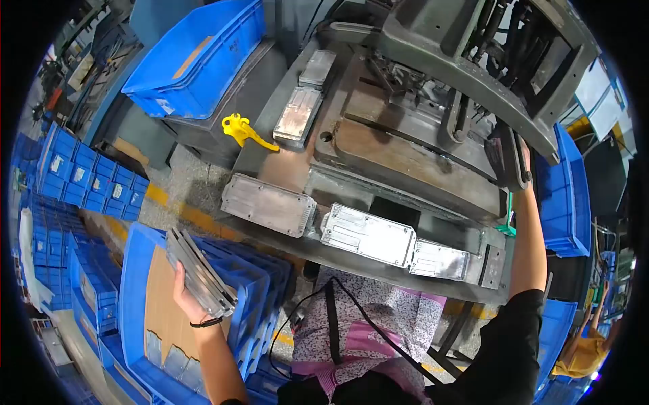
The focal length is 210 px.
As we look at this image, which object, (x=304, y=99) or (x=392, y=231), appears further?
(x=304, y=99)

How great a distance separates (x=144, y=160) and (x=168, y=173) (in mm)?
337

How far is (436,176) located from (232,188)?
36.4 centimetres

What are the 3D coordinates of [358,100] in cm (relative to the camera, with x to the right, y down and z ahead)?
(6.3, -20.2, 36.4)

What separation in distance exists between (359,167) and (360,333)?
409 millimetres

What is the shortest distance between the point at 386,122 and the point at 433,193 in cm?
16.1

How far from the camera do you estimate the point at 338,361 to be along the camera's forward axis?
1.194ft

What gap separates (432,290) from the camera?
0.360m

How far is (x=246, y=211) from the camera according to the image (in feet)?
1.094

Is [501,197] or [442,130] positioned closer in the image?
[442,130]

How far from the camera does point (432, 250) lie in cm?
38.3

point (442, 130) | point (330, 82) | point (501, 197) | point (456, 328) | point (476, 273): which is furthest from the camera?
point (456, 328)

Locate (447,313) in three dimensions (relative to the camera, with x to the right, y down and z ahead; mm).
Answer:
(775, 694, 1022)

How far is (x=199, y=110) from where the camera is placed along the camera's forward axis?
0.515 metres

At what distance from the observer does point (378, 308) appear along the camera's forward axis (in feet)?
1.747

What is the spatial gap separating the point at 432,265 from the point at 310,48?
2.141 ft

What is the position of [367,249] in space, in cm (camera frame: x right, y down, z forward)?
(6.7, 7.2, 32.4)

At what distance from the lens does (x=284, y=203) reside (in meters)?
0.335

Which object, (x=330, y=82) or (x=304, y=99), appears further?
(x=330, y=82)

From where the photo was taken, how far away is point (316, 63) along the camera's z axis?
1.562 feet

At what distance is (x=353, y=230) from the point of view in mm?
331

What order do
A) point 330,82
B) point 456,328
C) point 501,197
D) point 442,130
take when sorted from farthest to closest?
point 456,328
point 330,82
point 501,197
point 442,130

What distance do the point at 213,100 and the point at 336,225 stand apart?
0.557 m
